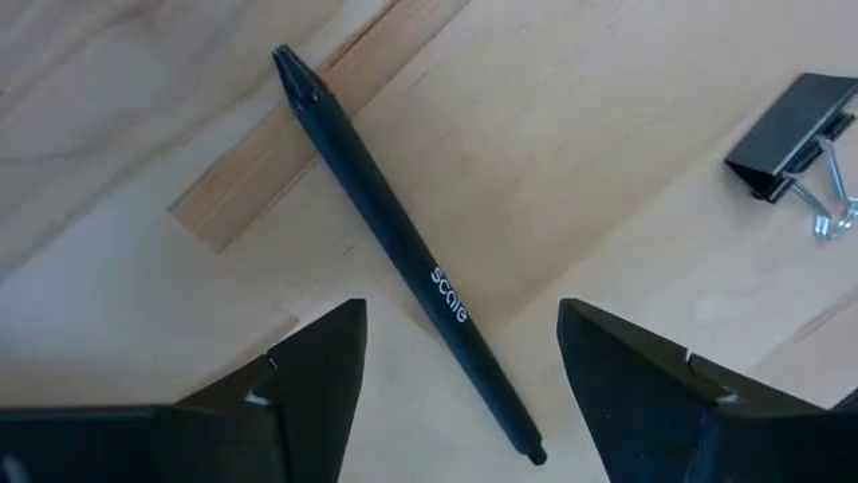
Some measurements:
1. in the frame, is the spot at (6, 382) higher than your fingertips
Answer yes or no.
No.
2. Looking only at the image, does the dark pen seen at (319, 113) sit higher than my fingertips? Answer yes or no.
Yes.
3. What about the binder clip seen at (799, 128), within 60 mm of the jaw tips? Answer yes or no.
No.
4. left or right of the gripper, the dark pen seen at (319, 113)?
left
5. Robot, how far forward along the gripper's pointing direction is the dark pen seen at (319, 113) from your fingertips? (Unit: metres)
Still 0.008 m.
